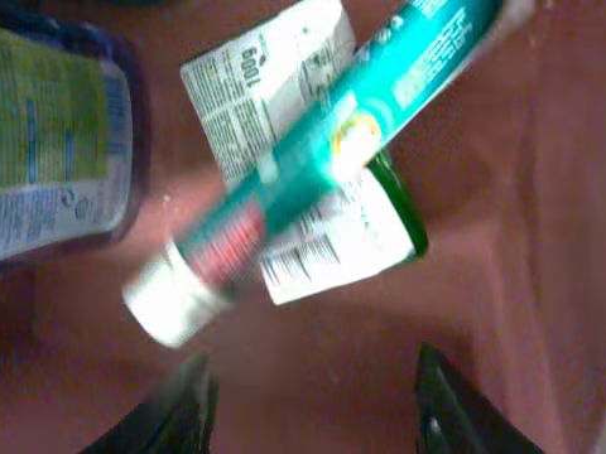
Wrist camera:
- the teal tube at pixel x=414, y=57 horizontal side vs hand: right
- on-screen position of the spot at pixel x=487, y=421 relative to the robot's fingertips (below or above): below
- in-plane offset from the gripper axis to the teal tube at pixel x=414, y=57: right by 3 centimeters and up by 7 centimeters
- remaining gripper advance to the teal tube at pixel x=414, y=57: 4 centimeters
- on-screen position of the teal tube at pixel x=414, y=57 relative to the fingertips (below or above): above
